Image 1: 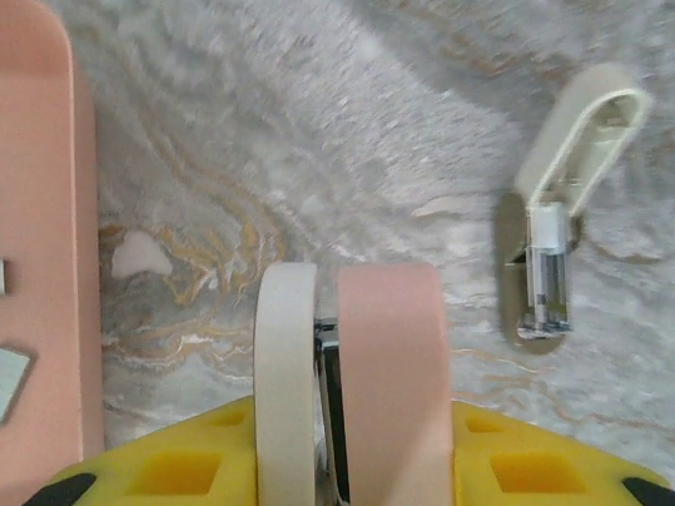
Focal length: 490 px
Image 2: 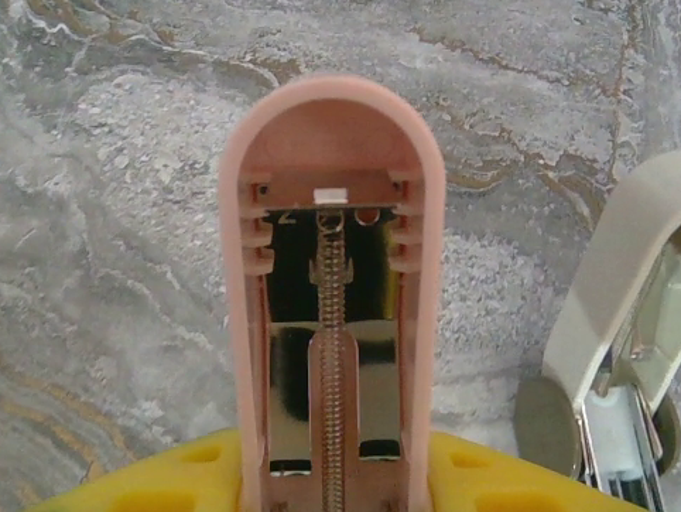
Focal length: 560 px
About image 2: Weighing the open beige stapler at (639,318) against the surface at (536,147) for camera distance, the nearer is the open beige stapler at (639,318).
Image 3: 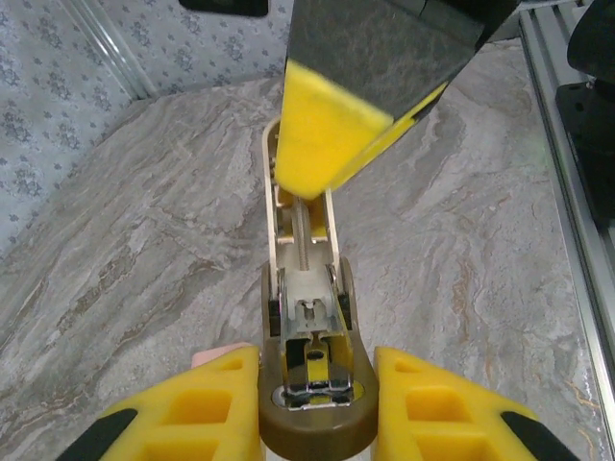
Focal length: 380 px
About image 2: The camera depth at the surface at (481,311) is 154 millimeters.
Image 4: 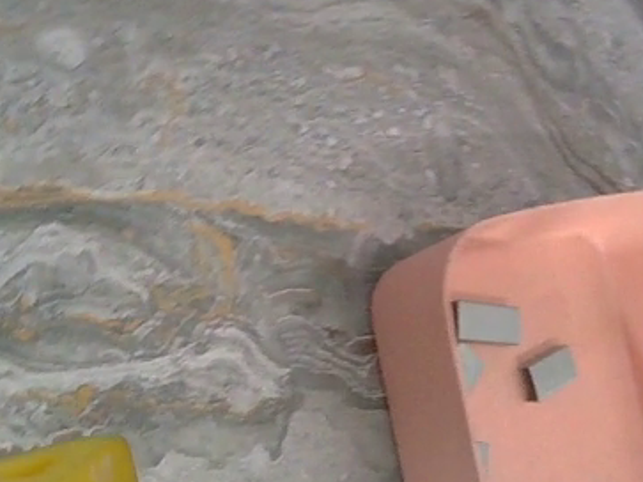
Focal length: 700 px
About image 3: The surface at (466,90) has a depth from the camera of 483 millimeters.
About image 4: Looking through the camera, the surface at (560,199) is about 261 millimeters away.
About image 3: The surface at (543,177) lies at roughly 366 millimeters from the camera.
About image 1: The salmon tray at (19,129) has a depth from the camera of 184 millimeters.
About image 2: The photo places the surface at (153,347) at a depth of 137 millimeters.
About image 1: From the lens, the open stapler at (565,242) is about 191 millimeters away.
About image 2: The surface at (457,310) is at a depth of 153 millimeters.
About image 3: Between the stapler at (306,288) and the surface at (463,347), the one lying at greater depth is the surface at (463,347).
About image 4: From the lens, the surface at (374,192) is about 217 millimeters away.
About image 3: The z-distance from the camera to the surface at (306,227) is 120 millimeters.
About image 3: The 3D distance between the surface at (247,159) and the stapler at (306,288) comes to 443 millimeters.
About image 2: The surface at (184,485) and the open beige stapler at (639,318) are 88 millimeters apart.
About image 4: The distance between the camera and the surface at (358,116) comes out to 219 millimeters.
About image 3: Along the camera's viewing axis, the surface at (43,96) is 629 millimeters out.
